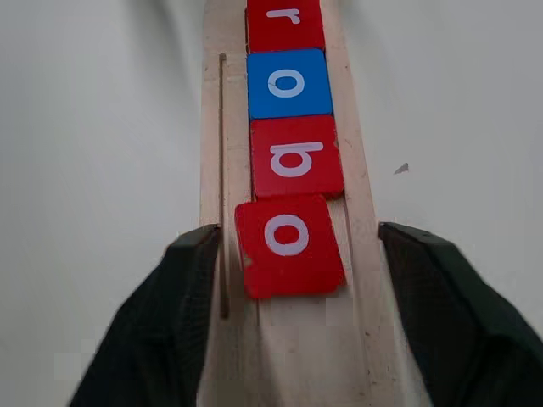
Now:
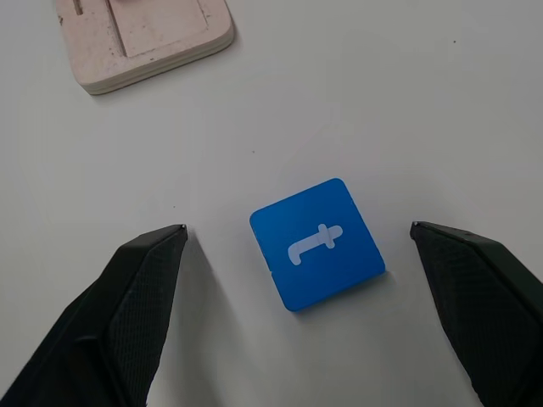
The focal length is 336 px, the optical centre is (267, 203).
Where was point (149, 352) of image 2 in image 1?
on the gripper
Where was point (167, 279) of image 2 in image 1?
on the gripper
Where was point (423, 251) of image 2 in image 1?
on the gripper
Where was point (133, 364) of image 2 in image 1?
on the gripper
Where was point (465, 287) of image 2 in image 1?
on the gripper
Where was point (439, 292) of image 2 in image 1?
on the gripper
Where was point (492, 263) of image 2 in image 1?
on the gripper
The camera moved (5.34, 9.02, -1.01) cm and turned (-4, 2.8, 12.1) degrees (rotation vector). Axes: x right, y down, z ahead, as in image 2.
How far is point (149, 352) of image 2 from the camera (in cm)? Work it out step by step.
In image 1: it moves with the camera, so can't triangulate
Estimated depth ≈ 7.2 cm
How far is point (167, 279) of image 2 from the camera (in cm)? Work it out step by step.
In image 1: it moves with the camera, so can't triangulate
Estimated depth ≈ 8.6 cm
